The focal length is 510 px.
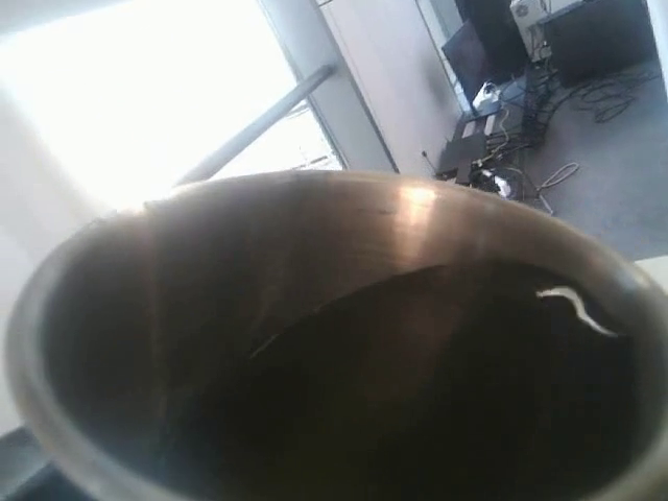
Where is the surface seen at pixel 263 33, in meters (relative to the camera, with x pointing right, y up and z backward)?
(-0.263, 0.738, -1.971)

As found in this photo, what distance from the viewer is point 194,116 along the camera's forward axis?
1.446 m

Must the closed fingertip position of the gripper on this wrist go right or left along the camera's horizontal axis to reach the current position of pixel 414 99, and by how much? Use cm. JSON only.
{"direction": "right", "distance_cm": 41.8}

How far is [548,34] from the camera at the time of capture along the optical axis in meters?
2.881

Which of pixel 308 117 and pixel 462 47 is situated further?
pixel 462 47

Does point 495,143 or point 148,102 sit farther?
point 495,143

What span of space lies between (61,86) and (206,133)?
0.468 metres

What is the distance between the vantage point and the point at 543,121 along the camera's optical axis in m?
2.777

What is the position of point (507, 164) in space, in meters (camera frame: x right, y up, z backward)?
(0.792, 0.285, -2.333)

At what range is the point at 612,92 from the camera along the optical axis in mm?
2664

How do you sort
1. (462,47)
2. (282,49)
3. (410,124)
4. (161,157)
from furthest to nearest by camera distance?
(462,47), (410,124), (282,49), (161,157)

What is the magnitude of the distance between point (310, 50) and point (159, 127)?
0.998 meters

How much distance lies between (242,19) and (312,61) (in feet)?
1.174

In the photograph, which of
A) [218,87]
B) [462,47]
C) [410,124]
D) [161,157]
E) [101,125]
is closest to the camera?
[101,125]

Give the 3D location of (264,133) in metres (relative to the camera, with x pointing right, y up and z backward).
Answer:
(-0.213, 0.296, -1.611)

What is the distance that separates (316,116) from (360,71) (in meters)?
0.263

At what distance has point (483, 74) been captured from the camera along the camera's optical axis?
311.7 cm

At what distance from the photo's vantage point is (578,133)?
2473 mm

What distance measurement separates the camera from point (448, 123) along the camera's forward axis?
2951 millimetres

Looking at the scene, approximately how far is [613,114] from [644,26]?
50.6 cm

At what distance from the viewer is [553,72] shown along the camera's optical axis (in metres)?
3.141

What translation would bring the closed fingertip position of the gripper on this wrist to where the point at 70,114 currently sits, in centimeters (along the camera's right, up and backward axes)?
(-53.0, 26.0, -92.5)

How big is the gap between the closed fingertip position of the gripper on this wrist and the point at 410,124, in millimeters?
2440

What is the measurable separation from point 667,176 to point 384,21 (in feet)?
4.776

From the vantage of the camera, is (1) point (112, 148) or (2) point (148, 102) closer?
(1) point (112, 148)

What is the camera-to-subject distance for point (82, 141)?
1.055 meters
